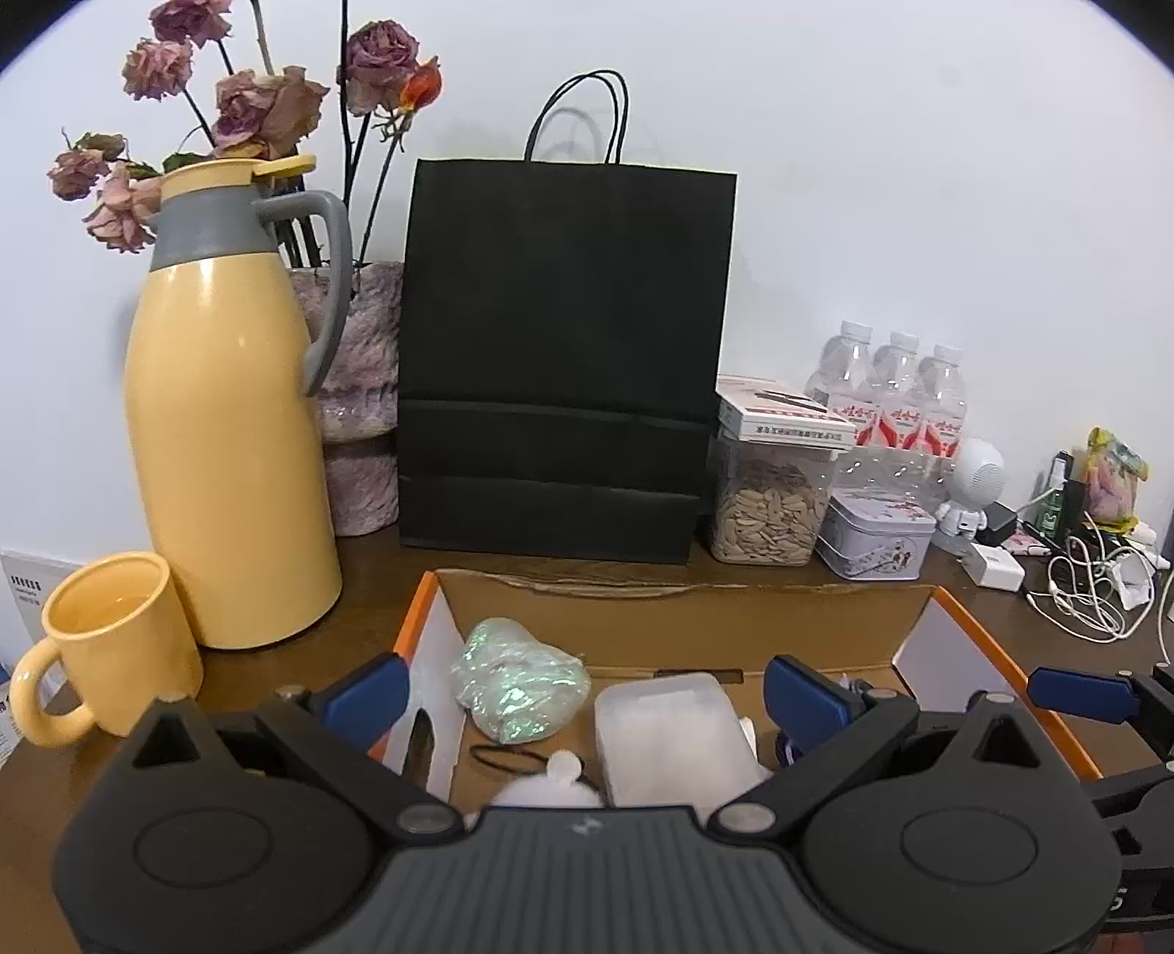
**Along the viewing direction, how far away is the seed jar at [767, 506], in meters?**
Approximately 0.451 m.

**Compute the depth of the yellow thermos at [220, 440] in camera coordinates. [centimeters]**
Approximately 26.1 cm.

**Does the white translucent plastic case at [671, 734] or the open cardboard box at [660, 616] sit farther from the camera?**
The open cardboard box.

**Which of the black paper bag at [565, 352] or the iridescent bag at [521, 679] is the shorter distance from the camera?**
The iridescent bag.

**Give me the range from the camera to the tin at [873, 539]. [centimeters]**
Approximately 44.8 cm.

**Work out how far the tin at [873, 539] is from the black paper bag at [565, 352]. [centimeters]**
Approximately 31.6 cm.

